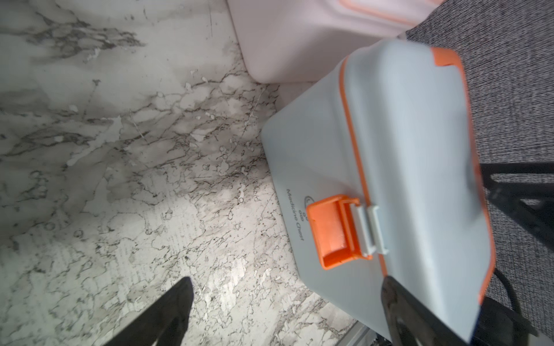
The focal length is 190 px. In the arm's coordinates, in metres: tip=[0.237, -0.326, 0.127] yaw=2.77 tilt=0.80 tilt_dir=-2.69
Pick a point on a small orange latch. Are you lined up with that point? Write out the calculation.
Small orange latch: at (329, 214)
Going straight down, the gripper lands at: (214, 240)
Error right in the picture ≈ 0.046 m
Error up in the picture ≈ 0.029 m
Picture right, in the arm's axes = (cos(yaw), sin(yaw)) = (cos(2.77), sin(2.77)) = (-0.932, 0.363)
Picture up, in the arm's axes = (-sin(yaw), cos(yaw)) = (-0.363, -0.932)
Move = error right × picture right + error up × picture up = 0.046 × (-0.932, 0.363) + 0.029 × (-0.363, -0.932) = (-0.053, -0.010) m
Target = tip + move = (0.237, -0.326) + (-0.053, -0.010) = (0.184, -0.336) m
Length of the move = √((-0.053)² + (-0.010)²) = 0.054 m
Lined up (within 0.02 m)? 0.054 ≥ 0.02, so no
